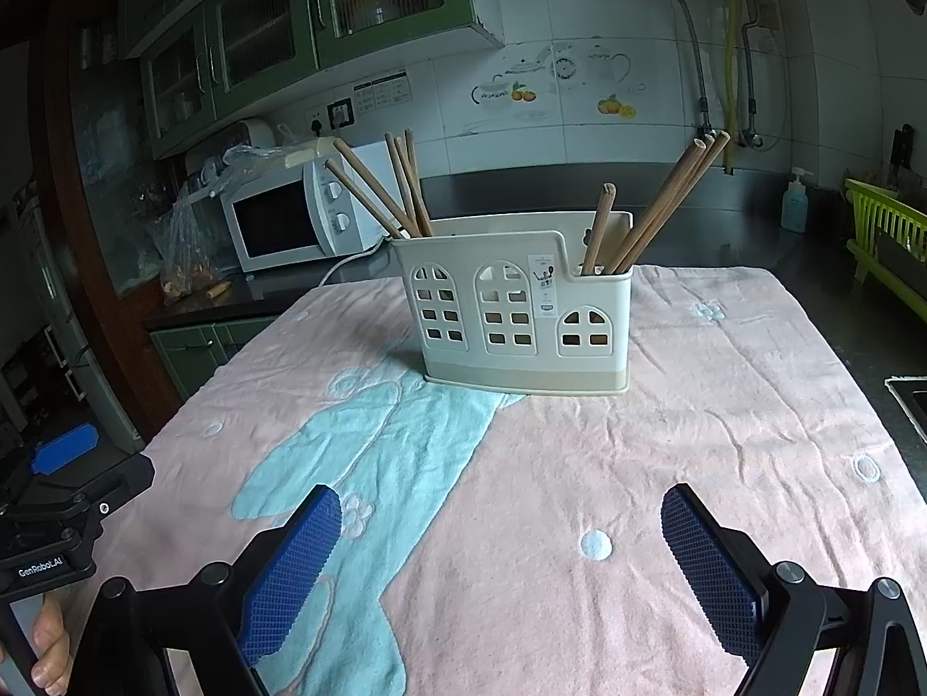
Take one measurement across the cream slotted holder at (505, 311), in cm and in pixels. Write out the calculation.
Actual span ≈ 15.7 cm
Edge pixels: (510, 213), (514, 392)
Span in the image = sqrt((514 - 510)^2 + (392 - 213)^2) = 179 px
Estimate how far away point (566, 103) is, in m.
0.892
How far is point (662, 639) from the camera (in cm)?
17.1
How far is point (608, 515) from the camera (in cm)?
24.5
